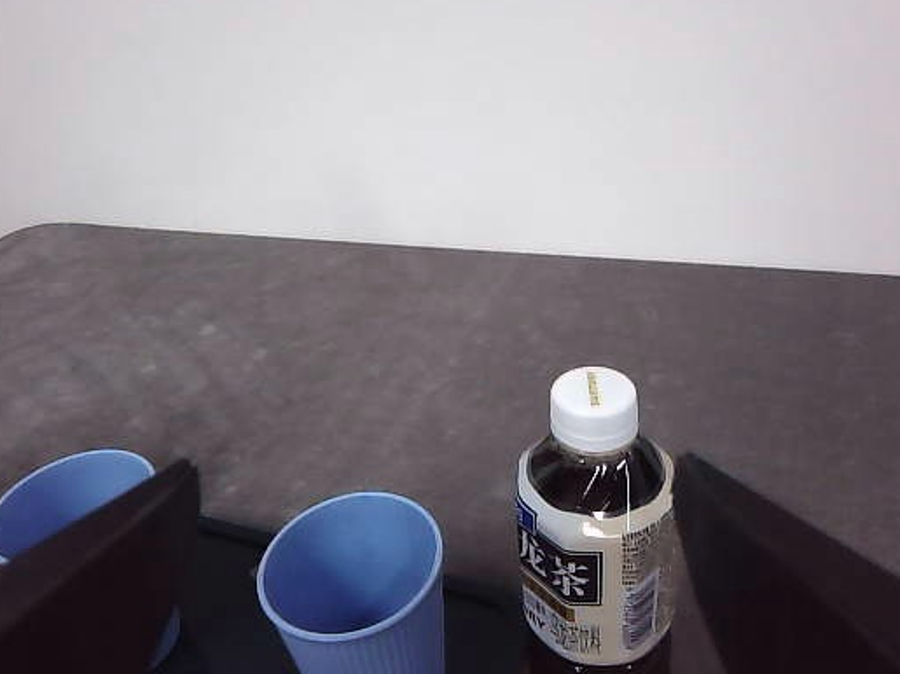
The bottle — how much sideways and how much up or down to line up? [m] Digits only. Use signs: + is left and down. [-0.056, 0.105]
By how much should the gripper move forward to bring its tips level with the bottle? [m] Digits only. 0.121
